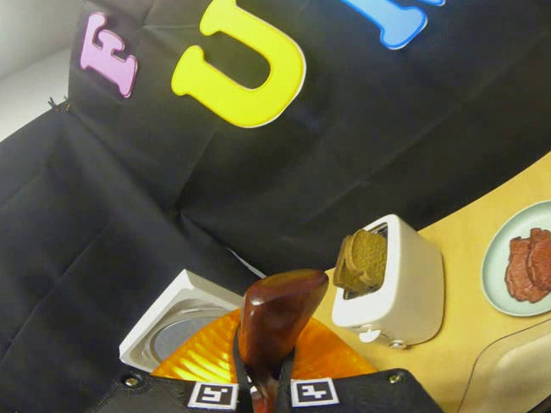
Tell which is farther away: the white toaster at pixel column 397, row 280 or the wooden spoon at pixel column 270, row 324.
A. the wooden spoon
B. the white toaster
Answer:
B
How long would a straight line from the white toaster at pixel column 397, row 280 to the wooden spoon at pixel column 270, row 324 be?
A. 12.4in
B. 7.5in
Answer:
A
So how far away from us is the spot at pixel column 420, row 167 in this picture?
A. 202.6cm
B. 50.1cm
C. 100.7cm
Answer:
B
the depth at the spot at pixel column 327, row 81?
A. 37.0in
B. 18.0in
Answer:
B
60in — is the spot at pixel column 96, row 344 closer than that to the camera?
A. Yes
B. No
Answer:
A
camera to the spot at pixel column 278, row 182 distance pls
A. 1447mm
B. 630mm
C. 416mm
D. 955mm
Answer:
B
